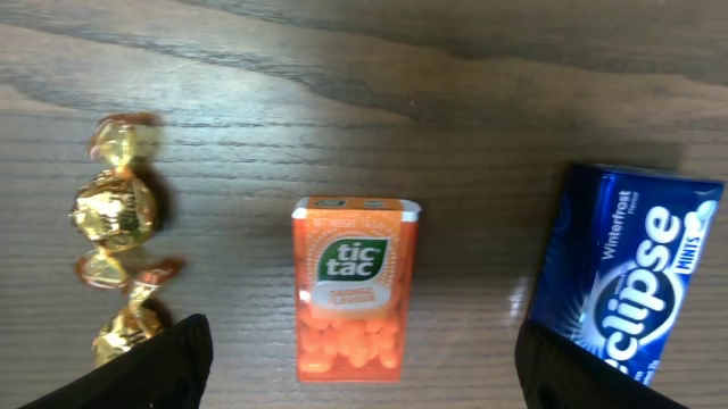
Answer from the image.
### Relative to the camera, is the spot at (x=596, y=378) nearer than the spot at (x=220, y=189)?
yes

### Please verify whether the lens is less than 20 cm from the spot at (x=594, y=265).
yes

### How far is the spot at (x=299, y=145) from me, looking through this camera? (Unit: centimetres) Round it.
12

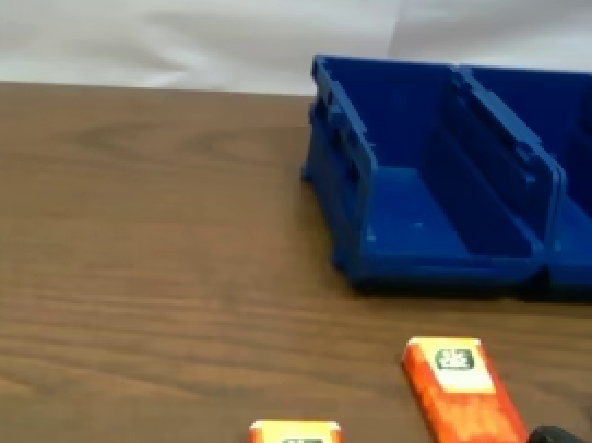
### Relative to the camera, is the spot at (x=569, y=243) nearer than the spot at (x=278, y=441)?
no

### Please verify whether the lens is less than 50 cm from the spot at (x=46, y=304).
yes

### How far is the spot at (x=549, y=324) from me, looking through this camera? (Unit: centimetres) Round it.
42

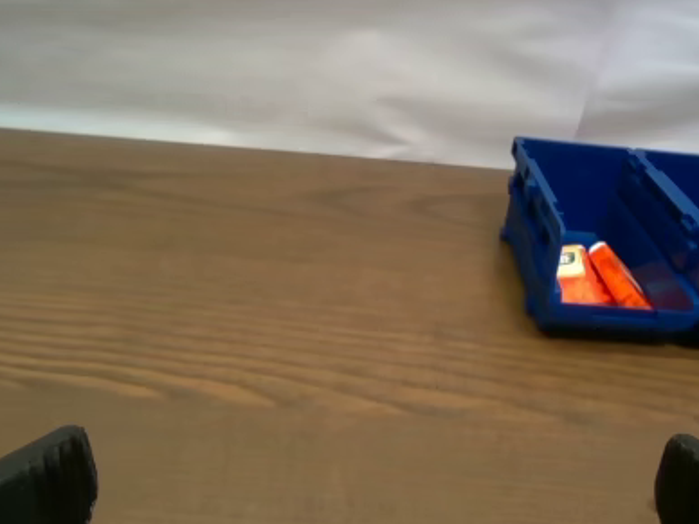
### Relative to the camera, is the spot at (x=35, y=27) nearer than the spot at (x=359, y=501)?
no

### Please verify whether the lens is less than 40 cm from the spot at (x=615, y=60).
no

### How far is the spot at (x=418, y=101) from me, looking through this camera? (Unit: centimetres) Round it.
58

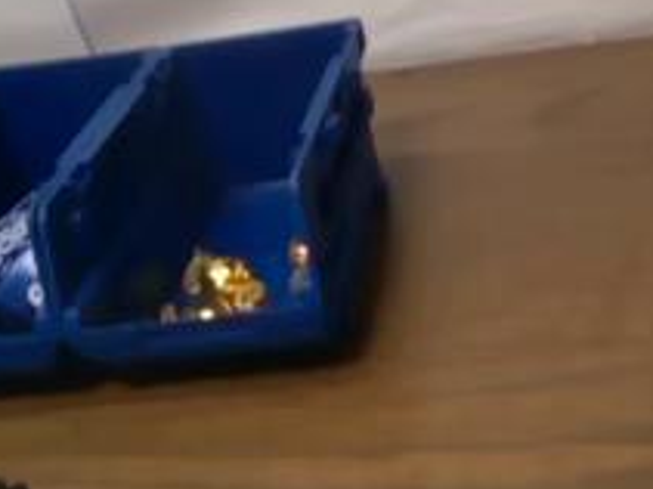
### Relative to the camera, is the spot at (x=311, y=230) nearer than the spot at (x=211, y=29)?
yes

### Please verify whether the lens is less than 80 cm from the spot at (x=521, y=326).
yes

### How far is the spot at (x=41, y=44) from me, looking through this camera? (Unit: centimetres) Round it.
66

